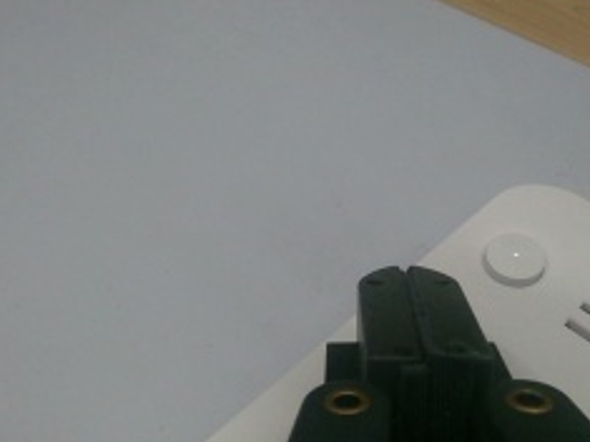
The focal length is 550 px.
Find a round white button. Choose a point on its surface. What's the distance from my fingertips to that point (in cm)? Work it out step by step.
Where the fingertips would meet: pixel (386, 310), depth: about 11.2 cm
Round white button: pixel (515, 259), depth: about 13.0 cm
Forward = object depth - fingertip depth = 13.0 - 11.2 = 1.8 cm
Right of the fingertips: about 3.2 cm
Down from the fingertips: about -1.1 cm
Total distance = sqrt(forward^2 + right^2 + down^2) = sqrt(1.8^2 + 3.2^2 + (-1.1)^2) = 3.8 cm
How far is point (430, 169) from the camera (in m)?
0.201
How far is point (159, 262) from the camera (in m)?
0.176
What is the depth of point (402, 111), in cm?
22.3
